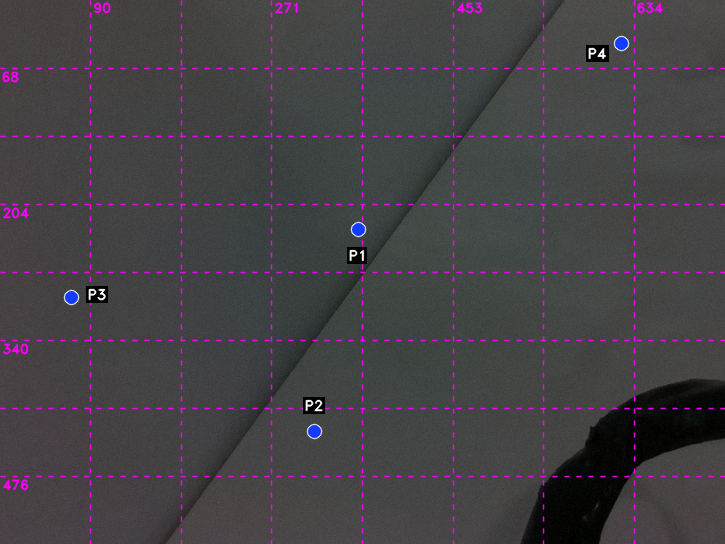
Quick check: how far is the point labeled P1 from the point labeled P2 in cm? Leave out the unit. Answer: 14.6
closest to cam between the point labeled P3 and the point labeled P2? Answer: point labeled P3
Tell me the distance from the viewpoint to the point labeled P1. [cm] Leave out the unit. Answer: 49.4
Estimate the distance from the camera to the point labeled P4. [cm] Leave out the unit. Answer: 55.0
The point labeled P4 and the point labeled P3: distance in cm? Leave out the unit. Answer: 45.1
